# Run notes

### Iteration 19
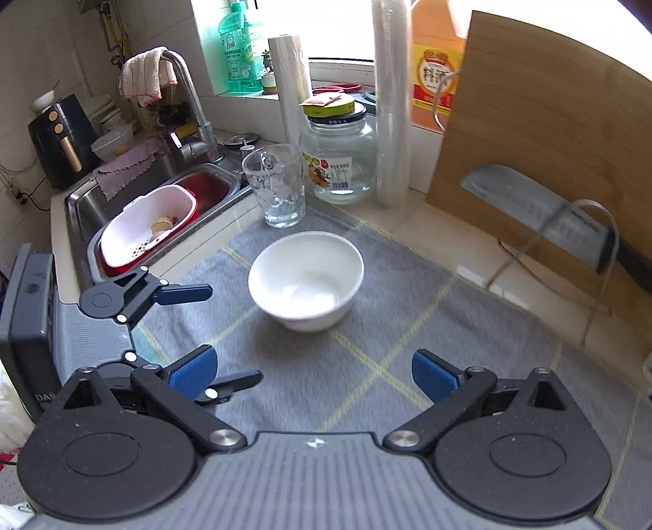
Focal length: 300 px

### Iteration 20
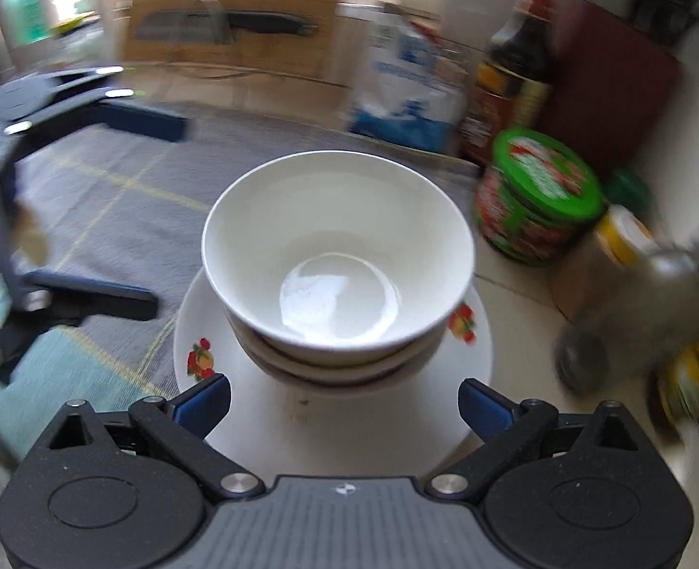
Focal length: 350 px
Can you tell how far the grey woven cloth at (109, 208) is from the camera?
27.9 cm
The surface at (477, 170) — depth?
33.9 cm
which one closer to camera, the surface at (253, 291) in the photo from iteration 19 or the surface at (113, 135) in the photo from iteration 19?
The surface at (253, 291) in the photo from iteration 19
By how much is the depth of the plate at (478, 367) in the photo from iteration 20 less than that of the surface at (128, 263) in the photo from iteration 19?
21.9 cm
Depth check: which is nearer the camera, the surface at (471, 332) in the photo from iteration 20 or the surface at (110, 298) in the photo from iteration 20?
The surface at (110, 298) in the photo from iteration 20
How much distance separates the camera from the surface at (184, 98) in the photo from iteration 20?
40.5 cm
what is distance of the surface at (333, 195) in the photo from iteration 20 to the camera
16.2 cm
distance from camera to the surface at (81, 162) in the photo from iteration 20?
31.6 cm
